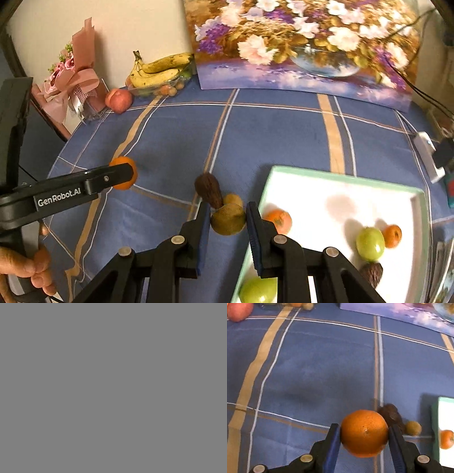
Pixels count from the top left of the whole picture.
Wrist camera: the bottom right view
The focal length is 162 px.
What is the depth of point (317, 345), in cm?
29.8
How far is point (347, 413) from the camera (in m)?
0.246
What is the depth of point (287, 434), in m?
0.209
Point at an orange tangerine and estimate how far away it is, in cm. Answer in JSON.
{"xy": [364, 433], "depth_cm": 11.1}
